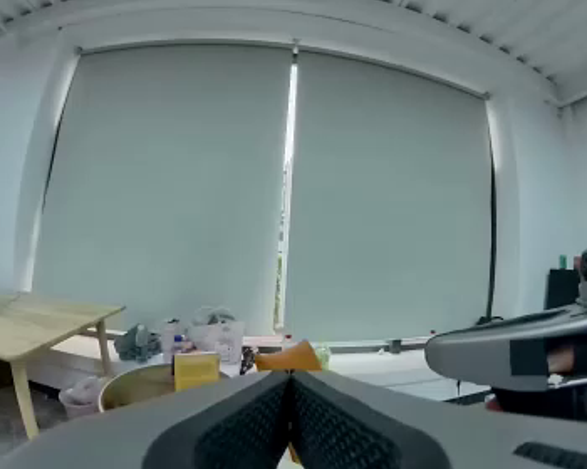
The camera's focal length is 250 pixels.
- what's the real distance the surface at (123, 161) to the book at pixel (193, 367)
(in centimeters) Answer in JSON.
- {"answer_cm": 137.4}
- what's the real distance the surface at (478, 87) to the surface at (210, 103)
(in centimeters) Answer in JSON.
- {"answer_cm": 222.2}
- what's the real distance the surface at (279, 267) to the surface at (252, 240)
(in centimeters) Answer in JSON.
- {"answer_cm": 24.0}
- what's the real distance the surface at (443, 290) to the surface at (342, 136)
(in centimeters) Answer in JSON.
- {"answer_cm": 131.4}
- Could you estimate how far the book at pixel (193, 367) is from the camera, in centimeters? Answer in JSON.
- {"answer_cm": 80.8}
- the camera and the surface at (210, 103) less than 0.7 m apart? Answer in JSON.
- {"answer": false}
